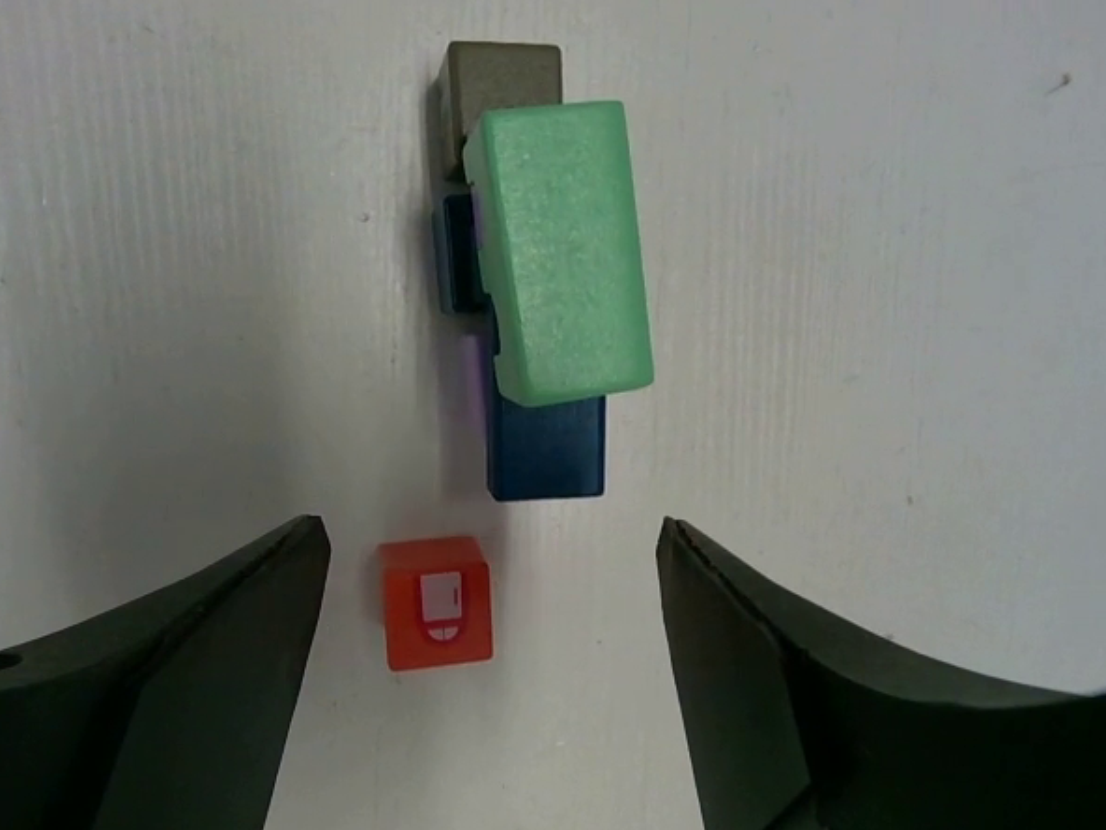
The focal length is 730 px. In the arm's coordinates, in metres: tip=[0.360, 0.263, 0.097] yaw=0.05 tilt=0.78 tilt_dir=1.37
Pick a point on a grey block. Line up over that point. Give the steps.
Grey block: pixel (486, 75)
Where the gripper would land: (440, 473)
Gap right in the picture ≈ 0.007 m
Gap up in the picture ≈ 0.106 m
Picture right, in the arm's axes = (cos(yaw), sin(yaw)) = (cos(0.05), sin(0.05)) = (0.999, 0.050)
Picture up, in the arm's axes = (-sin(yaw), cos(yaw)) = (-0.050, 0.999)
Move = gap right × picture right + gap up × picture up = 0.007 × (0.999, 0.050) + 0.106 × (-0.050, 0.999) = (0.002, 0.106) m
Goal = tip + move = (0.360, 0.263) + (0.002, 0.106) = (0.362, 0.369) m
Distance to move = √(0.002² + 0.106²) = 0.106 m
Lined up before the move (within 0.02 m)? 0.106 ≥ 0.02, so no
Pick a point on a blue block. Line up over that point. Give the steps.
Blue block: pixel (460, 294)
Where the gripper would land: (440, 473)
Gap right in the picture ≈ 0.002 m
Gap up in the picture ≈ 0.052 m
Picture right, in the arm's axes = (cos(yaw), sin(yaw)) = (cos(0.05), sin(0.05)) = (0.999, 0.050)
Picture up, in the arm's axes = (-sin(yaw), cos(yaw)) = (-0.050, 0.999)
Move = gap right × picture right + gap up × picture up = 0.002 × (0.999, 0.050) + 0.052 × (-0.050, 0.999) = (-0.001, 0.052) m
Goal = tip + move = (0.360, 0.263) + (-0.001, 0.052) = (0.359, 0.315) m
Distance to move = √((-0.001)² + 0.052²) = 0.052 m
Lined up before the move (within 0.02 m)? 0.052 ≥ 0.02, so no
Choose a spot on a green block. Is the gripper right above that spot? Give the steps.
Green block: pixel (548, 165)
Where the gripper would land: (440, 473)
Gap right in the picture ≈ 0.012 m
Gap up in the picture ≈ 0.075 m
Picture right, in the arm's axes = (cos(yaw), sin(yaw)) = (cos(0.05), sin(0.05)) = (0.999, 0.050)
Picture up, in the arm's axes = (-sin(yaw), cos(yaw)) = (-0.050, 0.999)
Move = gap right × picture right + gap up × picture up = 0.012 × (0.999, 0.050) + 0.075 × (-0.050, 0.999) = (0.008, 0.076) m
Goal = tip + move = (0.360, 0.263) + (0.008, 0.076) = (0.368, 0.339) m
Distance to move = √(0.008² + 0.076²) = 0.076 m
Lined up (within 0.02 m)? 0.076 ≥ 0.02, so no
